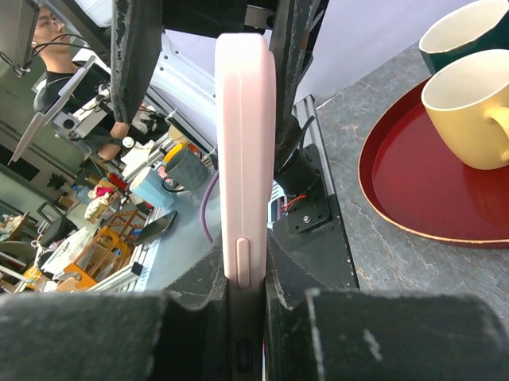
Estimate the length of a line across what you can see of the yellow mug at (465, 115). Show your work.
Physical size ≈ 10.9 cm
Edge pixels: (465, 57), (465, 163)
Size in pixels = 163 - 57 = 106 px
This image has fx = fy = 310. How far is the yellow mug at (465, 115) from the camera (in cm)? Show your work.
Depth = focal length · physical size / size in pixels = 310 · 10.9 / 106 = 31.9 cm
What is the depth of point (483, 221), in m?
0.305
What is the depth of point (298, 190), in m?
0.502
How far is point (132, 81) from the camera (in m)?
0.096
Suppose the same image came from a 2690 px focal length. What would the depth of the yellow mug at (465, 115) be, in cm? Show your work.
Depth = focal length · physical size / size in pixels = 2690 · 10.9 / 106 = 276.6 cm
